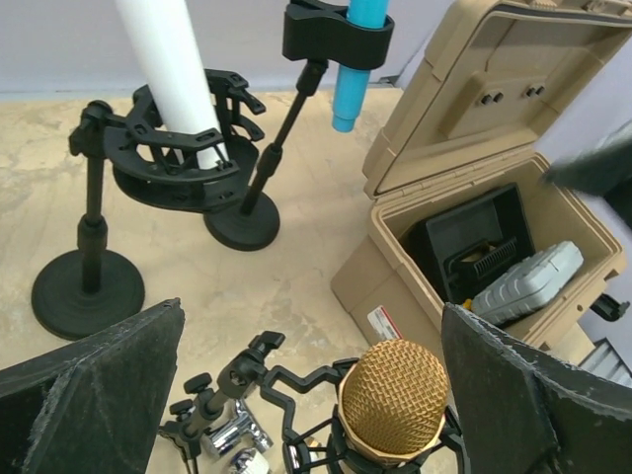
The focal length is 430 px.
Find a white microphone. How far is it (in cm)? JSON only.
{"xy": [173, 86], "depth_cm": 23.6}
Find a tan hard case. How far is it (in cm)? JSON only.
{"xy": [452, 150], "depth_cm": 57.7}
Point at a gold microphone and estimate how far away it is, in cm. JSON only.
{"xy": [394, 389], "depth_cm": 17.5}
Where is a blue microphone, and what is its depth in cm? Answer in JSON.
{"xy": [351, 76], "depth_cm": 40.7}
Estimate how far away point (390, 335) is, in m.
0.546
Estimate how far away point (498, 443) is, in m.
0.095
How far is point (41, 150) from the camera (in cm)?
53.9
